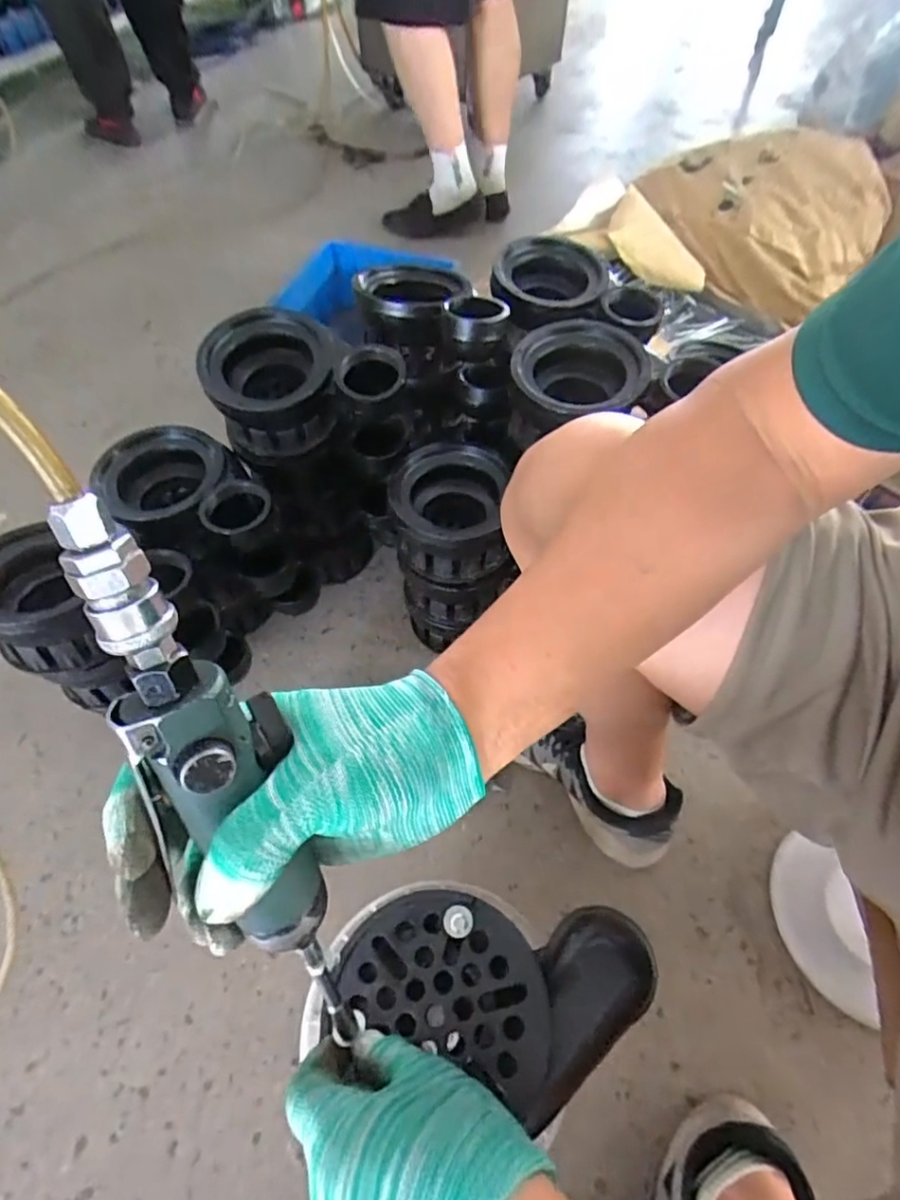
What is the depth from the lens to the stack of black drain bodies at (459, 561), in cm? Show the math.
Edges: (430, 444), (441, 651)
True size parallel to the image plane ≈ 26.0 cm
Size in the image = √((441 - 430)² + (651 - 444)²) = 207 px
Focal length ≈ 590 px
Depth = focal length · true size / size in the image = 590 · 26.0 / 207 = 74.1 cm
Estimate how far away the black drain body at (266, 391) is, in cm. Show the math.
Edges: (265, 306), (264, 457)
True size parallel to the image plane ≈ 17.2 cm
Size in the image = √((265 - 264)² + (457 - 306)²) = 151 px
Depth = focal length · true size / size in the image = 590 · 17.2 / 151 = 67.2 cm
